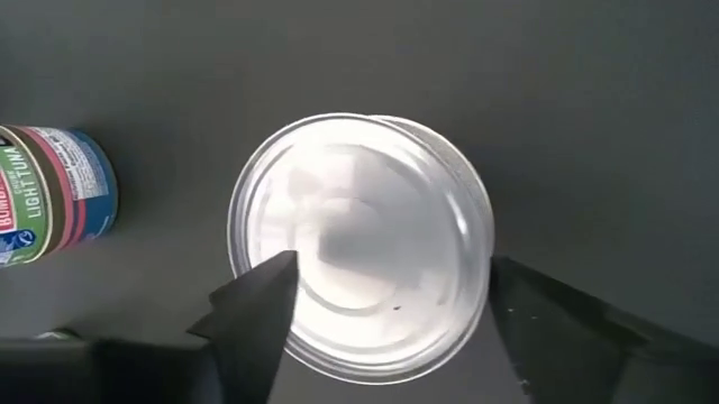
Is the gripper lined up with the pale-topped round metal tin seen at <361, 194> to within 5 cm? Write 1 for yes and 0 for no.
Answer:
1
